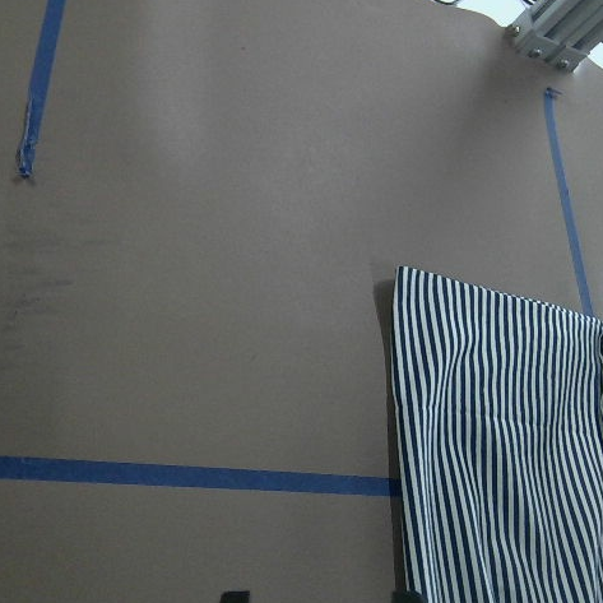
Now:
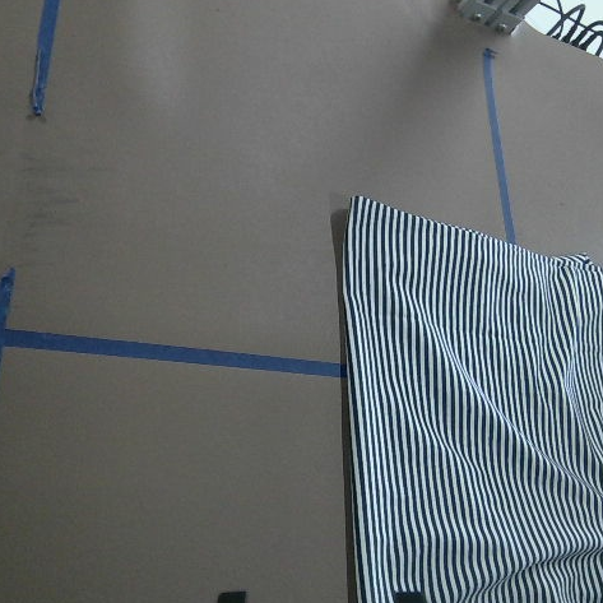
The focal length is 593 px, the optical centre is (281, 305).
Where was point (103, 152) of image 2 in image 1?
[105, 221]
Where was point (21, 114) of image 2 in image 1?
[5, 176]
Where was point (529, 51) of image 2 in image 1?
[594, 90]
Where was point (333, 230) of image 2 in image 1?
[378, 307]
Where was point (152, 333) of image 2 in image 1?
[160, 450]
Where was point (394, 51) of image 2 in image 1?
[445, 93]
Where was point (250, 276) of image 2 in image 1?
[282, 369]
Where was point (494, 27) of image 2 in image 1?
[554, 64]
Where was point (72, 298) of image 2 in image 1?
[59, 410]
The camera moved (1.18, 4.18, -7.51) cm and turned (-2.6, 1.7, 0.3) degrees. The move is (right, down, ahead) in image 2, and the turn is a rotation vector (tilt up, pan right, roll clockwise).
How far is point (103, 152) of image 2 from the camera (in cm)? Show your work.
In image 1: (105, 221)
Lens distortion: small
Corrected for the turn = (105, 221) rotated by (2.6, -1.7, -0.3) degrees = (84, 193)
Shift in y = 193 - 152 = 41 px
Pixels from centre = 193 - 305 = -112 px
Depth = (focal length * move down - pixels from centre * move ahead) / shift = (593 * 4.18 - (-112) * (-7.51)) / 41 = (2478.74 - 841.12) / 41 = 1637.62 / 41 = 39.9 cm
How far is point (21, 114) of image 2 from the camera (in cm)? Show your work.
In image 1: (5, 176)
Lens distortion: small
Corrected for the turn = (5, 176) rotated by (2.6, -1.7, -0.3) degrees = (-21, 147)
Shift in x = -21 - 21 = -42 px
Pixels from centre = -21 - 281 = -302 px
Depth = (focal length * move right - pixels from centre * move ahead) / shift = (593 * 1.18 - (-302) * (-7.51)) / (-42) = (699.74 - 2268.02) / (-42) = -1568.28 / (-42) = 37.3 cm
